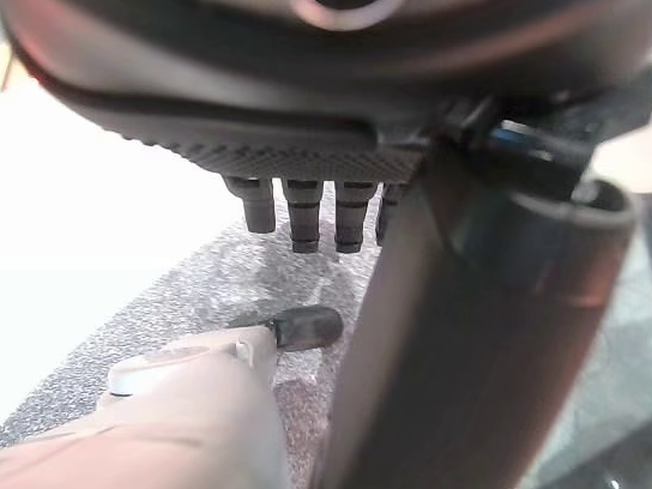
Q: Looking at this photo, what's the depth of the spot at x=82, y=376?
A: It's about 56.8 cm away.
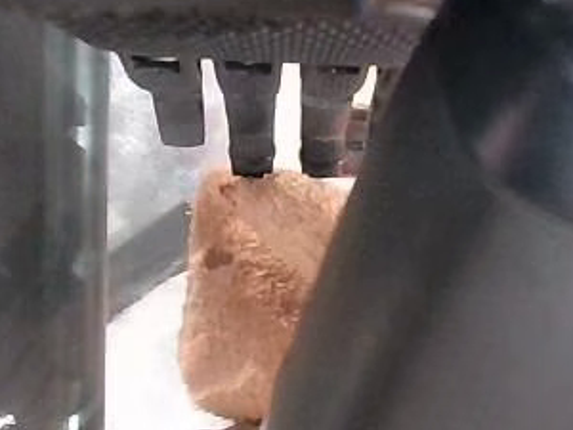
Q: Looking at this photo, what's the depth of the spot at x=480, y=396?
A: It's about 5.2 cm away.
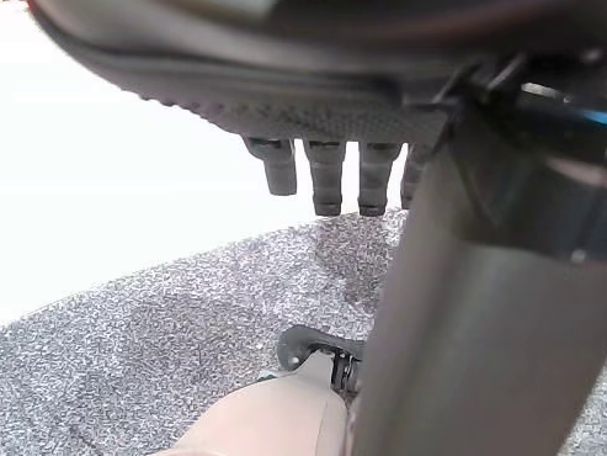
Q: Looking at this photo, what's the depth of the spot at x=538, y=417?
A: It's about 6.6 cm away.
